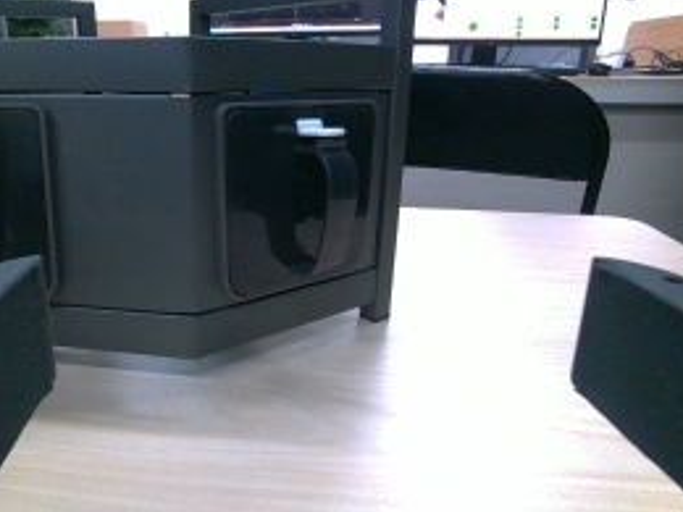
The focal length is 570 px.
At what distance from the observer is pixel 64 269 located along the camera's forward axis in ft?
0.789

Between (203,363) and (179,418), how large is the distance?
0.050 m

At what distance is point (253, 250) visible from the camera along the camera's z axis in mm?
254

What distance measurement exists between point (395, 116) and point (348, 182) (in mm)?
59

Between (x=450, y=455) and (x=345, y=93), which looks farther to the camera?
(x=345, y=93)

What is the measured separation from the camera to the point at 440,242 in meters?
0.522

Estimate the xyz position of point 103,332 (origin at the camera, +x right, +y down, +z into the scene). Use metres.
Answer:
(-0.107, 0.035, 0.247)

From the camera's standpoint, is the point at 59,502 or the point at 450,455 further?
the point at 450,455

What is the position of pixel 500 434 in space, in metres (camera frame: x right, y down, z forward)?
(0.061, 0.070, 0.238)

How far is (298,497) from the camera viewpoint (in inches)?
7.53

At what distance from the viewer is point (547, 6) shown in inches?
68.02

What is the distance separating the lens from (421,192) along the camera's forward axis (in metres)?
1.037

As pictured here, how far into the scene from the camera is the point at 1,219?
23.4 centimetres

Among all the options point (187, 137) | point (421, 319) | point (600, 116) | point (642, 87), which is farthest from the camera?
point (642, 87)

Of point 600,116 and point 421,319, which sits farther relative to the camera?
point 600,116

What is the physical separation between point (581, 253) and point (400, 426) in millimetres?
330

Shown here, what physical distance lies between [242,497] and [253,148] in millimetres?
137

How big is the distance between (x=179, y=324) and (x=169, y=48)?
0.373 feet

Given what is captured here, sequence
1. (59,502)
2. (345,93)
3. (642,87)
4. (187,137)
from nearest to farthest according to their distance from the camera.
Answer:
(59,502)
(187,137)
(345,93)
(642,87)

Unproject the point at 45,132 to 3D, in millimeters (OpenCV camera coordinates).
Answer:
(-124, -52, 224)

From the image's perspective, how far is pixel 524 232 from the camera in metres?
0.571

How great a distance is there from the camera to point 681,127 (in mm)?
1548

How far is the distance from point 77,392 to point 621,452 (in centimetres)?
22.0
